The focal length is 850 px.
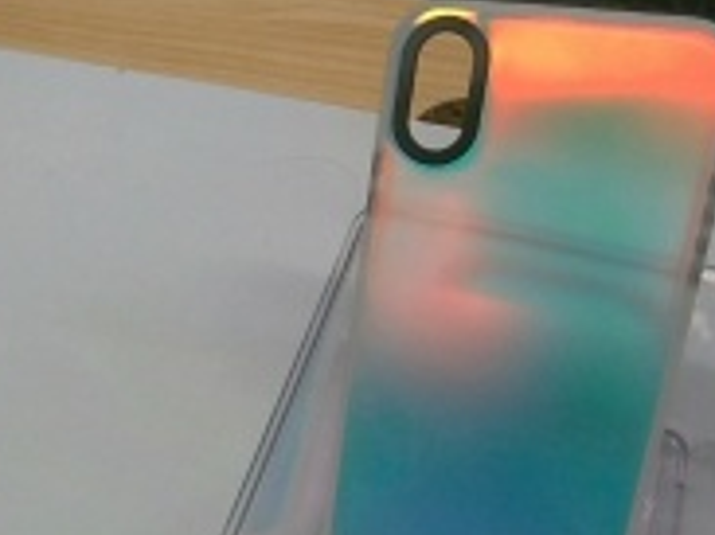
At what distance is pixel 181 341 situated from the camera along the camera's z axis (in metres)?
0.28

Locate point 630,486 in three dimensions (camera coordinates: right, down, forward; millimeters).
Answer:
(61, 50, 199)

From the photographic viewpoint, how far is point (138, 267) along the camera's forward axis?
0.29 meters

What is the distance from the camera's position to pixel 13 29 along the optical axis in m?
0.41

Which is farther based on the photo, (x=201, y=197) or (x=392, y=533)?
(x=201, y=197)

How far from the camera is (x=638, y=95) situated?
0.596 ft

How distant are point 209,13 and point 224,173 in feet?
0.41

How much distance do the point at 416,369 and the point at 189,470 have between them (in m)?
0.09

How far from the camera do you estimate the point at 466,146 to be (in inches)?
7.50

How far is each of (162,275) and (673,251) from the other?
17.1cm

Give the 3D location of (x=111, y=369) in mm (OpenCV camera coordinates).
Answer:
(-81, 33, 272)

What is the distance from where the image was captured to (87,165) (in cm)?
32.5

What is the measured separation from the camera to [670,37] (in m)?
0.18

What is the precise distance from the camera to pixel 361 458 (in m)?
0.21

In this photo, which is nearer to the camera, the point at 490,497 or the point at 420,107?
the point at 490,497

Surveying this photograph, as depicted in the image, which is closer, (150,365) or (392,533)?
(392,533)

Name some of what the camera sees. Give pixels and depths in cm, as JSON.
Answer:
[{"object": "phone case", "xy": [529, 322], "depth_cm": 19.5}]

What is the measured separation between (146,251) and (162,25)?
6.05 inches
